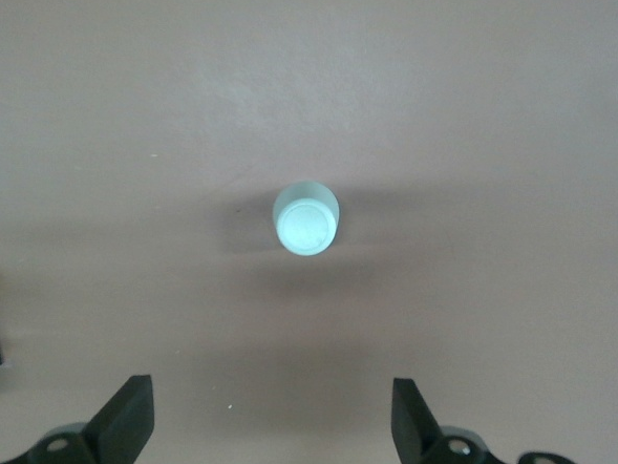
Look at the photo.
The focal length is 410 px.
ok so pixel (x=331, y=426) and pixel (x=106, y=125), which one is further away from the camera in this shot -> pixel (x=331, y=426)
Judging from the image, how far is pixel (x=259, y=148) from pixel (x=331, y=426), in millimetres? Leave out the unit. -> 367
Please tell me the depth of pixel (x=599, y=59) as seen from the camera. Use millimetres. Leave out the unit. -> 432
